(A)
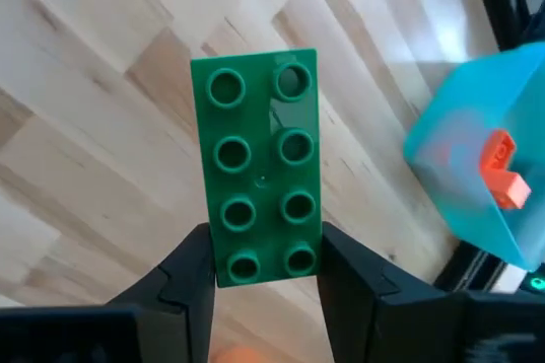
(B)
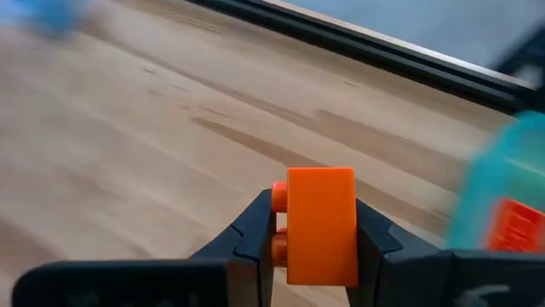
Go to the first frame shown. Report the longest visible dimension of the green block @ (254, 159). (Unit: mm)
58
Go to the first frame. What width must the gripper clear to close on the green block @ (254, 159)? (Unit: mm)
29
